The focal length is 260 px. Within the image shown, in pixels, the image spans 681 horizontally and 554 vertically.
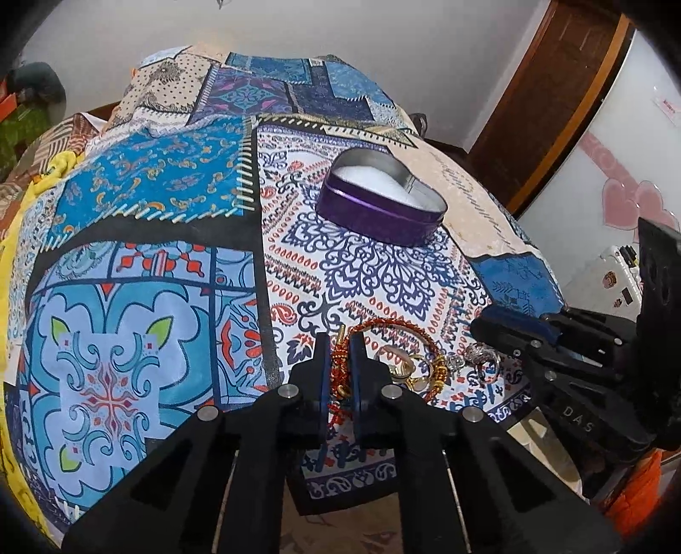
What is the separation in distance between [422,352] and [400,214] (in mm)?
92

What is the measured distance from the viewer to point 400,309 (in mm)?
156

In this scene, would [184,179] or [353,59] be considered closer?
[184,179]

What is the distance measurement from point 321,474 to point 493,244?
265 millimetres

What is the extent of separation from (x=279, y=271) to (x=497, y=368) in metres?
0.153

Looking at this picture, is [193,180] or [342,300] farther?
[193,180]

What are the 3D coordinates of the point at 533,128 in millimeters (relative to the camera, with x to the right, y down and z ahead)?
(1355, -1028, 1260)

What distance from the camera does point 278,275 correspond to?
0.526ft

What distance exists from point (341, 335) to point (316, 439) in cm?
7.3

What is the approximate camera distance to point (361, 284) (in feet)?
0.523

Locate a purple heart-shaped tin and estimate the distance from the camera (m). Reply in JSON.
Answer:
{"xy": [382, 208], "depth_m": 0.170}

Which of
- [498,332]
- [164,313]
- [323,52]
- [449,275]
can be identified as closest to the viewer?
[164,313]

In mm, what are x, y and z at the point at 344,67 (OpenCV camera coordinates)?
(11, -636, 619)

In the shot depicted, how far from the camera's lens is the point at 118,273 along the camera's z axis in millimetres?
108

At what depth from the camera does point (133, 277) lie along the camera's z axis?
112 mm

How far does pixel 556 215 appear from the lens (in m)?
0.859

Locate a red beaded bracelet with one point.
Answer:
(396, 326)

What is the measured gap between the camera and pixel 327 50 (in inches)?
41.36

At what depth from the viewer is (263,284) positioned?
0.155 meters

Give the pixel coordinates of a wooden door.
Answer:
(549, 98)
